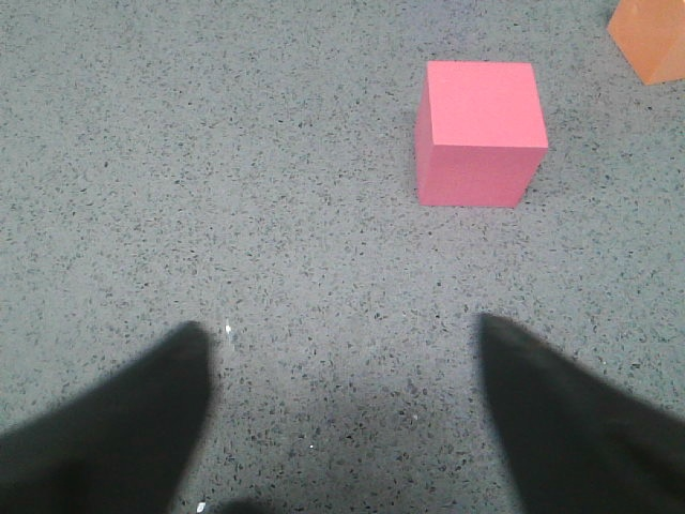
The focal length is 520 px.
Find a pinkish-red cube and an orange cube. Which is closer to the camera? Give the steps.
Pinkish-red cube: at (482, 134), depth ≈ 27.5 cm
Orange cube: at (645, 27), depth ≈ 36.1 cm
Depths: 27.5 < 36.1
Closer to the camera: pinkish-red cube
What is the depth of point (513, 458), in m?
0.095
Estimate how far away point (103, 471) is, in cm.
7.1
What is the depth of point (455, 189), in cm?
30.7
